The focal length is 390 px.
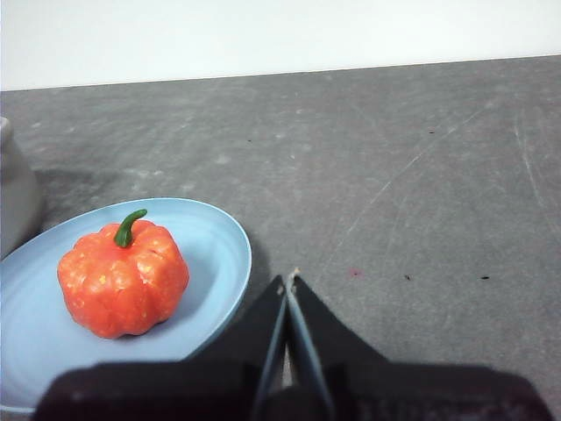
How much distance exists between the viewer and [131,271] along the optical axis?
24.2cm

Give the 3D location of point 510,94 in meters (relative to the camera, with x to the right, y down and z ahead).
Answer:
(0.307, -0.159, 0.547)

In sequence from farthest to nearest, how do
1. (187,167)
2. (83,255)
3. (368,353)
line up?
(187,167), (83,255), (368,353)

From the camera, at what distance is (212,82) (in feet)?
2.425

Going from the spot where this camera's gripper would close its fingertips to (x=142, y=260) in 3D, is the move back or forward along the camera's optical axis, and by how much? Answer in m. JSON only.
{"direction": "forward", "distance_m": 0.114}

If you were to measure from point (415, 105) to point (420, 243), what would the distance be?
296 millimetres

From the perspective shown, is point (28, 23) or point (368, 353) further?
point (28, 23)

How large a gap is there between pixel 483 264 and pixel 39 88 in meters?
0.889

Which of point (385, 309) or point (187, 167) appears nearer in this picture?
point (385, 309)

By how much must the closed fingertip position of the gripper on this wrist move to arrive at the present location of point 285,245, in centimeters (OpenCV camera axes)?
(-0.2, 0.4, 19.9)

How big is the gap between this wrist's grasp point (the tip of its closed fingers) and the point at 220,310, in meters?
0.157

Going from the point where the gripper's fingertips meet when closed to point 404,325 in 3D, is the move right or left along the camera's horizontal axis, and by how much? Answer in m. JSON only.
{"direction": "right", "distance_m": 0.076}

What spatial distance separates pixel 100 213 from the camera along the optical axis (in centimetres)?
35.5

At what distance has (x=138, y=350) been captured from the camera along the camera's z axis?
0.844ft

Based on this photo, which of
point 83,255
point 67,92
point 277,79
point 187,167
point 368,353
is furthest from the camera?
point 67,92

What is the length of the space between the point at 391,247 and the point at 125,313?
199mm

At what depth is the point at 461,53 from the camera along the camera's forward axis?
689 millimetres

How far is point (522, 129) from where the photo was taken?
0.456m

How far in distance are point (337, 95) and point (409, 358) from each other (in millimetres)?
461

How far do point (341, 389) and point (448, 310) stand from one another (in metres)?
0.226

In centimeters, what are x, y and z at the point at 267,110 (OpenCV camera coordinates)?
(-3.0, -14.7, 58.9)

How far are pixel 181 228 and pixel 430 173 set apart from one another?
250 mm

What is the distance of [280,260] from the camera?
318mm

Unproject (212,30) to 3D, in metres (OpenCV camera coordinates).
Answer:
(-0.135, -0.323, 0.714)

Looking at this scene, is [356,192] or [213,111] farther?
[213,111]

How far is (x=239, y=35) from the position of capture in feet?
2.344

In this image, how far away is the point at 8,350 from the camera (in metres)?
0.262
